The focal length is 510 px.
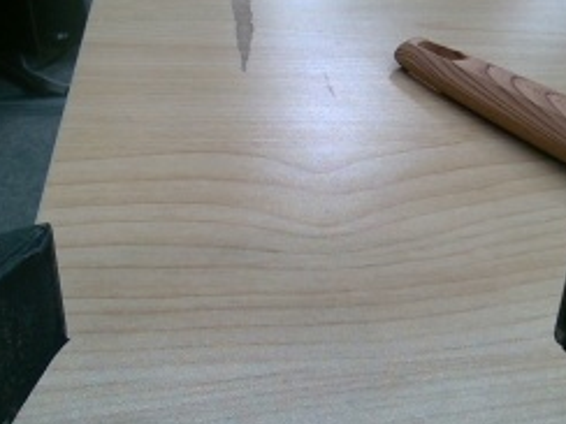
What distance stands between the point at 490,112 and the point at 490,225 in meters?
0.06

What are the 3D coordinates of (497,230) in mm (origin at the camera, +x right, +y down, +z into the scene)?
(68, 6, 164)

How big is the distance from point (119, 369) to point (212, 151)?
0.281ft

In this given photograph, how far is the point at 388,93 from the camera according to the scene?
21.3 centimetres

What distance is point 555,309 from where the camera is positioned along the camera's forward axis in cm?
14.4

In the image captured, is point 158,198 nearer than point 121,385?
No

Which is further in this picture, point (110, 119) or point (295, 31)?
point (295, 31)

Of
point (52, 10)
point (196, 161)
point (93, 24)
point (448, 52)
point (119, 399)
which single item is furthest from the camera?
point (52, 10)

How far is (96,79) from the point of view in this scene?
0.20m

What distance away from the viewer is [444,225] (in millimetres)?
163

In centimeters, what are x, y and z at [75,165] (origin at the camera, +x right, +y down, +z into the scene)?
(-7.1, -1.6, 17.0)

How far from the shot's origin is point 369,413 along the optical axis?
119 millimetres

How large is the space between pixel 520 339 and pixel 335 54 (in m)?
0.15

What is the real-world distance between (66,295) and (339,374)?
0.08 meters

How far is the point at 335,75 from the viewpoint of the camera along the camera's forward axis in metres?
0.22

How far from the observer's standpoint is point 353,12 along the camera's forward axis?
0.862ft

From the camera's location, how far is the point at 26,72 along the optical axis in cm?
126.1

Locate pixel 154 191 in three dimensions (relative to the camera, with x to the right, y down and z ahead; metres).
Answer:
(-0.042, -0.007, 0.164)

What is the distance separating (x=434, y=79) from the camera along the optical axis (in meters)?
0.21

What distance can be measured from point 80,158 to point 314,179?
0.268ft

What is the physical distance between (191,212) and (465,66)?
0.411 feet

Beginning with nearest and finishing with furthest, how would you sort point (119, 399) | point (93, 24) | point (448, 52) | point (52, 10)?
point (119, 399) < point (448, 52) < point (93, 24) < point (52, 10)

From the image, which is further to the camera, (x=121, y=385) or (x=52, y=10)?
(x=52, y=10)
